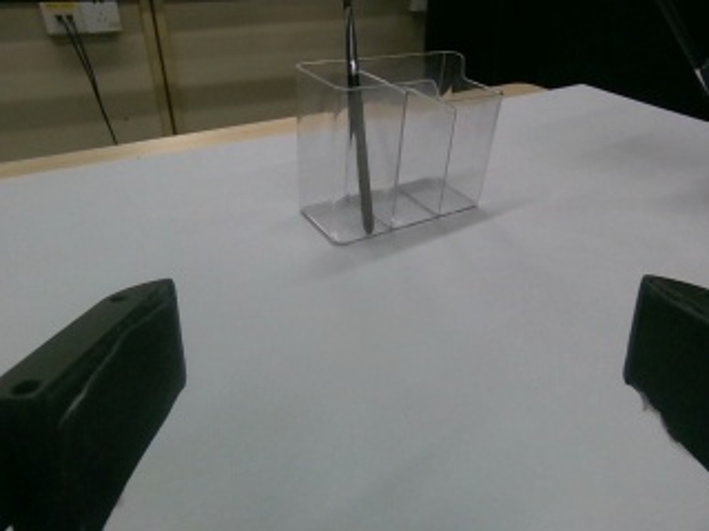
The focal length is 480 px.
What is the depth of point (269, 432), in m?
0.20
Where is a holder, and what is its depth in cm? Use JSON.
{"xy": [430, 109], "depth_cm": 28.9}
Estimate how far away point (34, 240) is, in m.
0.30
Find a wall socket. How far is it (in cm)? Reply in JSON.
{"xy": [103, 23], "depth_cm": 120.6}
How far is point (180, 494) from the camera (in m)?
0.17
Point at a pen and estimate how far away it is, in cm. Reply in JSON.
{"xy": [355, 98], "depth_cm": 25.8}
